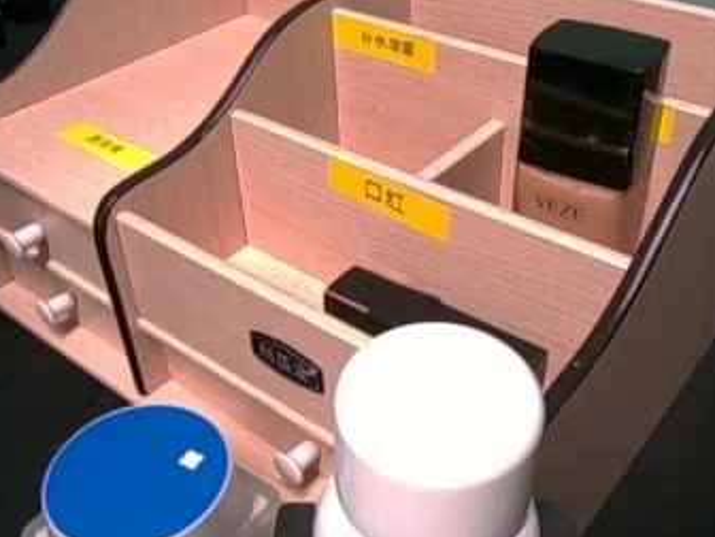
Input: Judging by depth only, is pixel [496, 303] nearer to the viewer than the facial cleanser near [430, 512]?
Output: no
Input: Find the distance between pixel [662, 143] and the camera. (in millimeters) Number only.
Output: 266
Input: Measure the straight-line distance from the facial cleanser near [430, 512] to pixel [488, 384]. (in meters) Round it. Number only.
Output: 0.02
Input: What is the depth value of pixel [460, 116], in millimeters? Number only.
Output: 317
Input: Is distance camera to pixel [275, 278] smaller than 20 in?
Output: yes
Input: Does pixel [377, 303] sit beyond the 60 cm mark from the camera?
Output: no
